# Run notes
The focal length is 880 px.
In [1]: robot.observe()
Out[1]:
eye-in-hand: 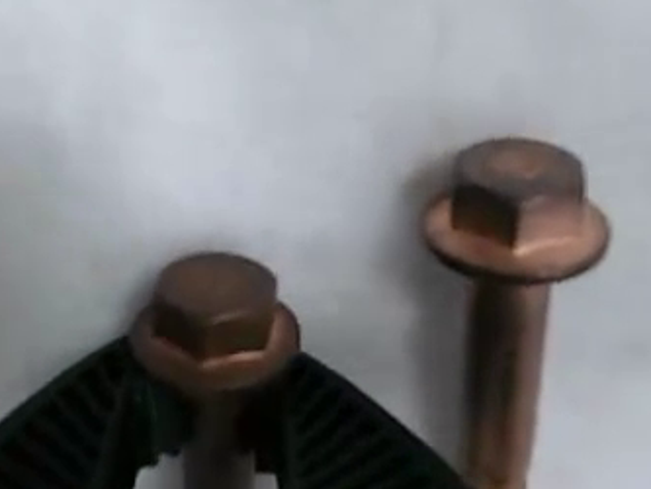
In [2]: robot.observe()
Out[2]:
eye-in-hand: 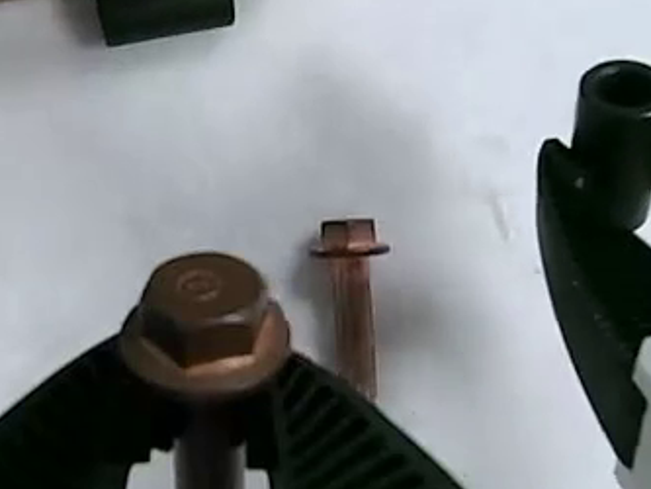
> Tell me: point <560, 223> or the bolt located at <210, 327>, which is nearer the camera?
The bolt located at <210, 327>.
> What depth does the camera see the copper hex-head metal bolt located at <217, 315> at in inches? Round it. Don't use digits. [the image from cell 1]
Five inches.
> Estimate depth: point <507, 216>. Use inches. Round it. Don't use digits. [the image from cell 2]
Twelve inches.
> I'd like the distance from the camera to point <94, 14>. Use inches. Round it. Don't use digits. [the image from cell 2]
Eleven inches.
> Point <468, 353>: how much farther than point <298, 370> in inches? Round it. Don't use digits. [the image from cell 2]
Six inches.
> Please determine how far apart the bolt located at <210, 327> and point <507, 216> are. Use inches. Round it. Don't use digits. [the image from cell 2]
Eight inches.
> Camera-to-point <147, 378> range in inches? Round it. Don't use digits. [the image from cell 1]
Five inches.
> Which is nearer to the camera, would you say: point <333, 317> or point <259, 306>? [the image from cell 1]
Point <259, 306>.
